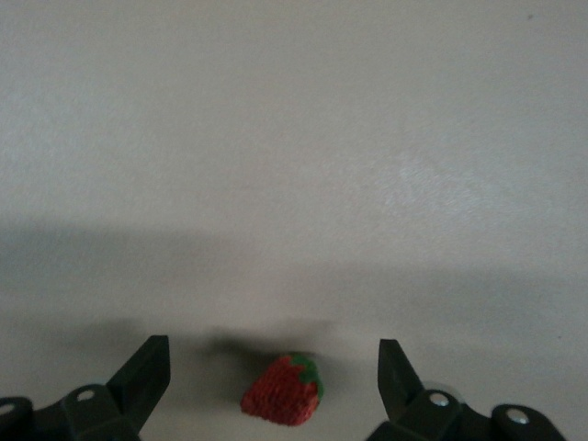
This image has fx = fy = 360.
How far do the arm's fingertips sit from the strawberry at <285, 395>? 17 millimetres
